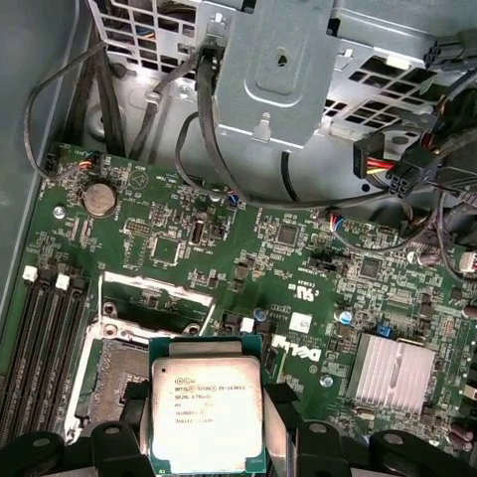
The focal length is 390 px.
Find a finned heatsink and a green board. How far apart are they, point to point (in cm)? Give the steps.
Finned heatsink: at (392, 370), depth ≈ 24.6 cm
Green board: at (247, 258), depth ≈ 25.4 cm
Difference across the image ≈ 11.4 cm
Depth difference = 25.4 − 24.6 = 0.8 cm
Distance = √(difference across the image² + depth difference²) = √(11.4² + 0.8²) = 11.4 cm
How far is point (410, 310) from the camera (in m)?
0.256
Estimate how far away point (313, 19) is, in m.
0.173
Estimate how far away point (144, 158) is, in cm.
26.9
